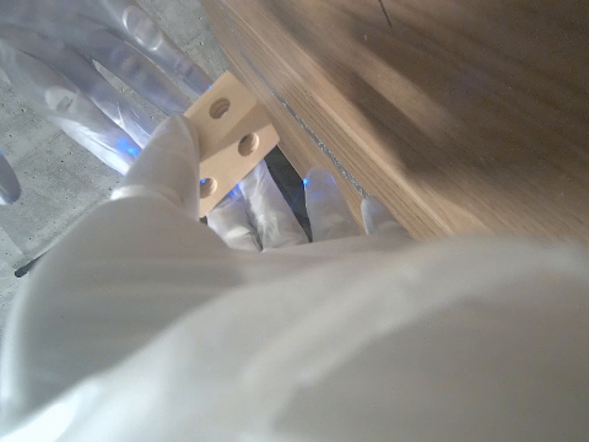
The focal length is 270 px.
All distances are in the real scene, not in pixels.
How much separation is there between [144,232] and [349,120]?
22.8 centimetres

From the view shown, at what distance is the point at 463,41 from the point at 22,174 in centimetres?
93.7

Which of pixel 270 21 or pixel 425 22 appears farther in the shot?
pixel 270 21

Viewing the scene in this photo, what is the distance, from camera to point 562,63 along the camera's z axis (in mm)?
92

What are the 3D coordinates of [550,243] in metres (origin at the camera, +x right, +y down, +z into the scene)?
(0.118, 0.010, 0.130)

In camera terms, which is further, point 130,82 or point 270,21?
point 270,21

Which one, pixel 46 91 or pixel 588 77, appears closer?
pixel 588 77

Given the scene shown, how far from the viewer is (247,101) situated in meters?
0.125

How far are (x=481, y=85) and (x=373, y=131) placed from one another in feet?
0.350

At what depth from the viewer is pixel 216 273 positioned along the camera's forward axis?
0.056 meters

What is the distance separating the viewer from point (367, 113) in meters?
0.218

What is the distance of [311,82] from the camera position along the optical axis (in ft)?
0.937

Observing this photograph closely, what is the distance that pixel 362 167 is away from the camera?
0.286 m

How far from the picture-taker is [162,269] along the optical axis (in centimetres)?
5.5

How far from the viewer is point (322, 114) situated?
0.310 metres

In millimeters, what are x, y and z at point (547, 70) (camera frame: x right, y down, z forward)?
(85, -46, 96)

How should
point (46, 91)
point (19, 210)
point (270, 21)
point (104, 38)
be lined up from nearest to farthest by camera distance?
point (46, 91), point (104, 38), point (270, 21), point (19, 210)

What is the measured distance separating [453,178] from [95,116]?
0.221 meters

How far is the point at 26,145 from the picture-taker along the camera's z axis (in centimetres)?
63.3

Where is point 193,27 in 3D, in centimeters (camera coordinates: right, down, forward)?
(-23.9, -41.7, 64.6)

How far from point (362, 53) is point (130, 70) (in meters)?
0.162

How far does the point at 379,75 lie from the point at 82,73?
0.627 feet

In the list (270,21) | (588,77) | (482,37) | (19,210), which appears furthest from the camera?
(19,210)
